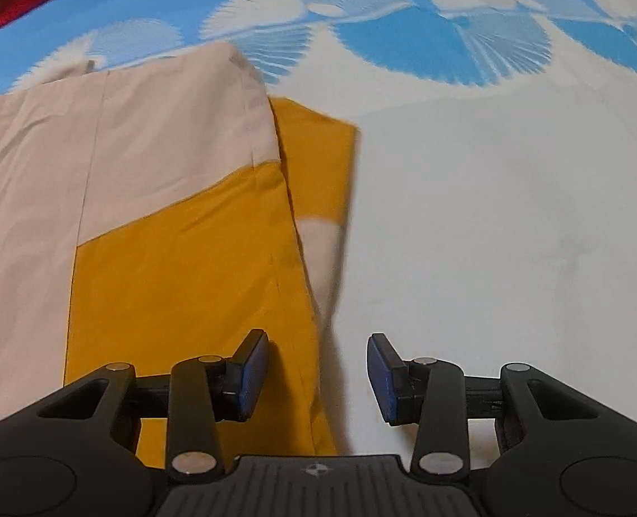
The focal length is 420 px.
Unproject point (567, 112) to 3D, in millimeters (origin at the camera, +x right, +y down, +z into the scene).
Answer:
(227, -132, 319)

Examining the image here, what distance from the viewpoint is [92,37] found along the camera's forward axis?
482 mm

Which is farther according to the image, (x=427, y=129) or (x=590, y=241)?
(x=427, y=129)

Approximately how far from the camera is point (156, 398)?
0.09m

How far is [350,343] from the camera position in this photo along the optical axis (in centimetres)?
22.3

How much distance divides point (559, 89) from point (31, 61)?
0.69 metres

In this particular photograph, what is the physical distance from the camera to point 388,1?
0.44 meters

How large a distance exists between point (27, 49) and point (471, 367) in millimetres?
746

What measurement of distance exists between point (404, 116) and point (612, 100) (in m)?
0.24

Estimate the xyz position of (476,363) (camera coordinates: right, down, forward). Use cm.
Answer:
(8.6, 5.7, 21.3)

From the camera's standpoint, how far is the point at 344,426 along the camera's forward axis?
0.637 feet

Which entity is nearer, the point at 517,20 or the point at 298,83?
the point at 298,83

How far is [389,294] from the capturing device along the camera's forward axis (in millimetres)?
238

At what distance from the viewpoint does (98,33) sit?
485 mm

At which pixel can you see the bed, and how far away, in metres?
[518, 215], 0.262 metres

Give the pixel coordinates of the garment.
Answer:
(176, 226)

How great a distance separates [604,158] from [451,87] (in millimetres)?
149

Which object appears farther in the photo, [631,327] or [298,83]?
[298,83]

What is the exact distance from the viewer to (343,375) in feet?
0.69
